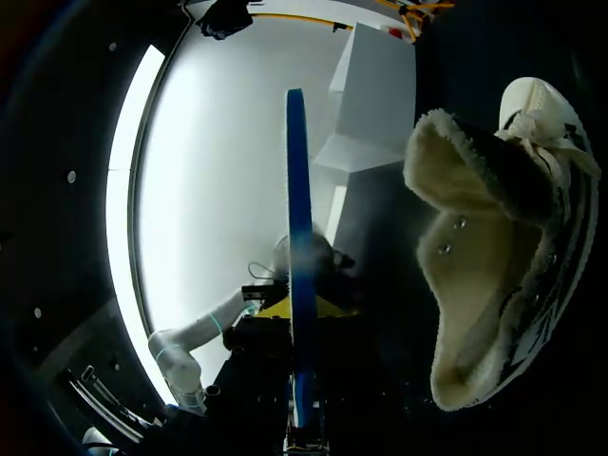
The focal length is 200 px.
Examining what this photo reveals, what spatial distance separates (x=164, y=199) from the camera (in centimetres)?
152.9

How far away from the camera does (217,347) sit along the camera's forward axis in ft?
5.212

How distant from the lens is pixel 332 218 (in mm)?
1597

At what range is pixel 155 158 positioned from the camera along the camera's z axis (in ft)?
4.742

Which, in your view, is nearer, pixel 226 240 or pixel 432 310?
pixel 432 310

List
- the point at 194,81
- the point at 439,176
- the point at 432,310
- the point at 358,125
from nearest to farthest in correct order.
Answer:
the point at 439,176, the point at 432,310, the point at 358,125, the point at 194,81

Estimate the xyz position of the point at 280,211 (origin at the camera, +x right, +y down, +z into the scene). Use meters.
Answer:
(-0.186, -0.107, 1.592)

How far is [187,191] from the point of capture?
5.002 feet

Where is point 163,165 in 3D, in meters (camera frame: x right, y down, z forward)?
(-1.293, -0.545, 1.465)

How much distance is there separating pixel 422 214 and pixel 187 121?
1890mm

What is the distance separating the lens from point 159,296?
5.574 ft

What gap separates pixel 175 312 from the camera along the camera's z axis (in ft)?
5.703

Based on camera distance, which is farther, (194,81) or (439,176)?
(194,81)

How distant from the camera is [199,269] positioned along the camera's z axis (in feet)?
5.451

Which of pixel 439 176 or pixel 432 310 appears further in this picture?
pixel 432 310

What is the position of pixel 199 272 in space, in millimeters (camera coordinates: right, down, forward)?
(-975, 443, 1667)

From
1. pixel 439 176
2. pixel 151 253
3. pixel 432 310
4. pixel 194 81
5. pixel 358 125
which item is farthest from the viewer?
pixel 151 253

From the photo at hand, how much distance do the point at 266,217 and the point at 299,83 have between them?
1168 mm

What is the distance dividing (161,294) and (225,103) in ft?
6.688

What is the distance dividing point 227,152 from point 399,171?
1474 mm

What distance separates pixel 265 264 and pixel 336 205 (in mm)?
774

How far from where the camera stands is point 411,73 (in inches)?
10.63

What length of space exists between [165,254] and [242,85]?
1.713 metres
